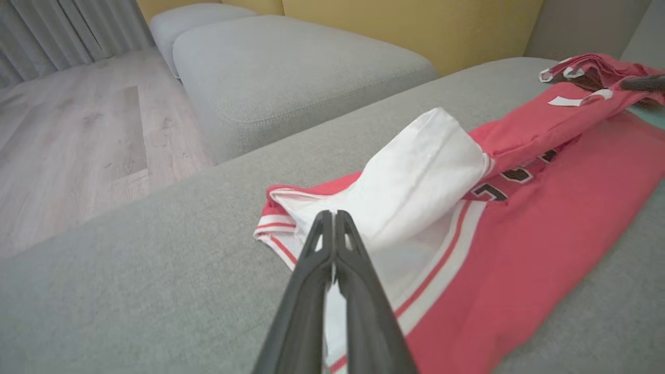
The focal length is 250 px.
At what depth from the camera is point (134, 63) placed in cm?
213.4

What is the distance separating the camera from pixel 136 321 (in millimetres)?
164

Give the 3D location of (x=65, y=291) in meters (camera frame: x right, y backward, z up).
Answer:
(-0.211, -0.188, -0.074)

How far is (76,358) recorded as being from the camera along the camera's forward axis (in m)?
0.150

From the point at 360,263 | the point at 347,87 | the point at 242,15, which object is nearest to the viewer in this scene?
the point at 360,263

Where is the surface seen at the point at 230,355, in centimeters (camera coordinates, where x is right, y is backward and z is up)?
(-5.9, -14.5, -9.2)

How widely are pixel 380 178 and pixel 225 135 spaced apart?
0.436 m

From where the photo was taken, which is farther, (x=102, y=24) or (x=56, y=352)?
(x=102, y=24)

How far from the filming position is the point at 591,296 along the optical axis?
153 mm

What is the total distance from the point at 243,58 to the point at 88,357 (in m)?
0.683

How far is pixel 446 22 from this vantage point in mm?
622

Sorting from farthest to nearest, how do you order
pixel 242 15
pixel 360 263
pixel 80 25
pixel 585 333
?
pixel 80 25 → pixel 242 15 → pixel 585 333 → pixel 360 263

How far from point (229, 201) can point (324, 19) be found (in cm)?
108.4

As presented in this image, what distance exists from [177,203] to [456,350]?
26.6 cm

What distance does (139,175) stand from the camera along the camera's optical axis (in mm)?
934

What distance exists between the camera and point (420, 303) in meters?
0.148

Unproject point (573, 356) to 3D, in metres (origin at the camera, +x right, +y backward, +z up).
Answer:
(0.135, -0.132, -0.089)

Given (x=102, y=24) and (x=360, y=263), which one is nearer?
(x=360, y=263)

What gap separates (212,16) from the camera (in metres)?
1.328

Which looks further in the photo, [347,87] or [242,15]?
[242,15]

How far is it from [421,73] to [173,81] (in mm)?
1752

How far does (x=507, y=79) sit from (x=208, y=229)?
48.9 centimetres

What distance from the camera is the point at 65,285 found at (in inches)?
7.59
